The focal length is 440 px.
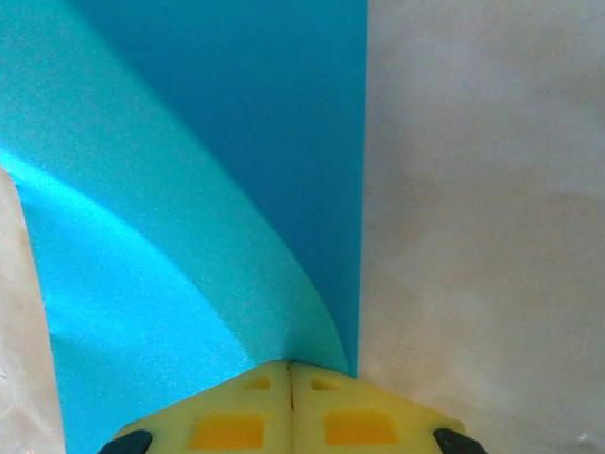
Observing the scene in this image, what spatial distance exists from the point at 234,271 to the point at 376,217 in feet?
0.098

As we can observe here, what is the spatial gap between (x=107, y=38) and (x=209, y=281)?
0.049 m

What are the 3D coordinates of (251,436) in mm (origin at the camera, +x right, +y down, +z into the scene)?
(-8, 33, 70)

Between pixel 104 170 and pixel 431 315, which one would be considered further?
pixel 104 170

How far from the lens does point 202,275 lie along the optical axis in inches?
3.42

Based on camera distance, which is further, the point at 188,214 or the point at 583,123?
the point at 188,214

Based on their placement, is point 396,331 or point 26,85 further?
point 26,85

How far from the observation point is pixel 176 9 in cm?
7.0

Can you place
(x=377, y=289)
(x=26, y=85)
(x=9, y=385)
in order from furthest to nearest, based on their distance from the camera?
(x=9, y=385), (x=26, y=85), (x=377, y=289)

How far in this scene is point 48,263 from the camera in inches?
4.56

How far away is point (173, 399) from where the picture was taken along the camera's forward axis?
107 mm

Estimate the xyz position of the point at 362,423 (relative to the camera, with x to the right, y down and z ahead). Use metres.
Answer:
(0.010, 0.031, 0.071)

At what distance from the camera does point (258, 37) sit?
0.064 meters

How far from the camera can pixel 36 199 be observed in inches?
4.27

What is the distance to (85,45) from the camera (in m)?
0.081

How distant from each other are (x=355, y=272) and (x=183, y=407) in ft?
0.115

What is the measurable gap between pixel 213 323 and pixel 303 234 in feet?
0.105

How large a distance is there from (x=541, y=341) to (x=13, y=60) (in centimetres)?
11.3

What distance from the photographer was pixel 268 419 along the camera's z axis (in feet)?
0.222

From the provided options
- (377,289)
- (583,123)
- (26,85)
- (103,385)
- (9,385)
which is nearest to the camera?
(583,123)

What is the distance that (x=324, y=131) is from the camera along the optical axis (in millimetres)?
65

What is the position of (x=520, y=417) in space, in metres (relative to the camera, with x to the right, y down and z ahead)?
(0.033, 0.028, 0.066)

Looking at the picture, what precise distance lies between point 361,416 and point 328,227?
31 millimetres
